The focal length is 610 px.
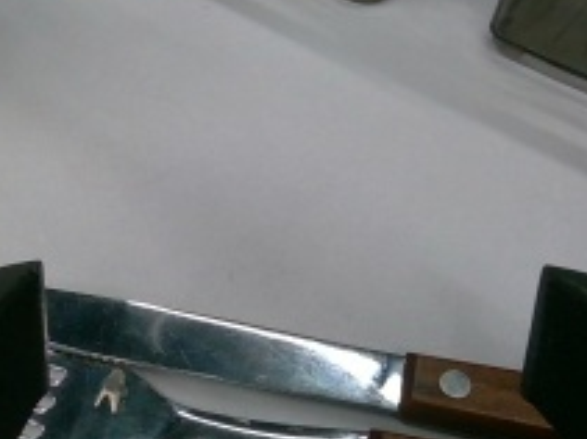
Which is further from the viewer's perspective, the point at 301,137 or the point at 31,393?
the point at 301,137

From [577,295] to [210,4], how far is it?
171 millimetres

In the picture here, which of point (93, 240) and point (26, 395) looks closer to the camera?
point (26, 395)

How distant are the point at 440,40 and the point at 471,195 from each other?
66 millimetres

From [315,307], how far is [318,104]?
0.07 meters

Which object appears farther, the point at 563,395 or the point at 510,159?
the point at 510,159

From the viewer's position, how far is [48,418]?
0.392ft

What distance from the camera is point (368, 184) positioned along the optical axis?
0.16 metres

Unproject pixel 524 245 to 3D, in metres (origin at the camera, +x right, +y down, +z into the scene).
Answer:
(0.055, 0.007, 0.154)

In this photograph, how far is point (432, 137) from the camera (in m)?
0.18

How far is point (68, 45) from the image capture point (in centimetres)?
20.0

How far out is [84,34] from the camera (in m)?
0.20

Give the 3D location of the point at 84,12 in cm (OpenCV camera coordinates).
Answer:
(-7.5, -7.4, 21.2)

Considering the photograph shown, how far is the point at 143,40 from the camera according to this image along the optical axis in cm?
20.2

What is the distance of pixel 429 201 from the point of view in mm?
161

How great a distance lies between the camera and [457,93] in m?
0.19

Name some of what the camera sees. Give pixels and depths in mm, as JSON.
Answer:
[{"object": "knife", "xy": [248, 357], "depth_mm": 129}]
